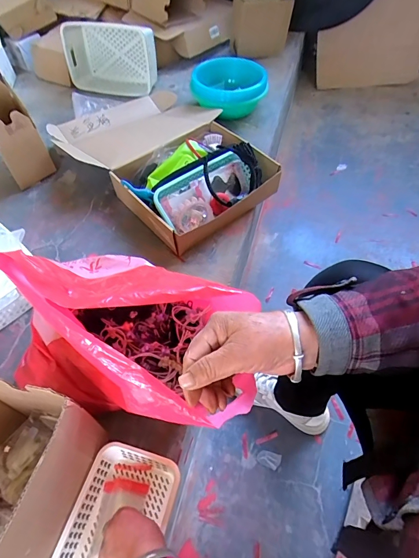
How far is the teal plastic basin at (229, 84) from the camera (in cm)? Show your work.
Opposite edges: (190, 88), (268, 88)
True span ≈ 24.8 cm
Apparent span = 268 - 190 = 78 px
Focal length ≈ 350 px
Distance from the camera = focal length · true span / apparent span = 350 · 24.8 / 78 = 111.3 cm
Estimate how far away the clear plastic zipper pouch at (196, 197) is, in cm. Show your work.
Opposite edges: (160, 216), (250, 168)
True span ≈ 23.4 cm
Apparent span = √((250 - 160)² + (216 - 168)²) = 102 px
Distance from the camera = focal length · true span / apparent span = 350 · 23.4 / 102 = 80.3 cm
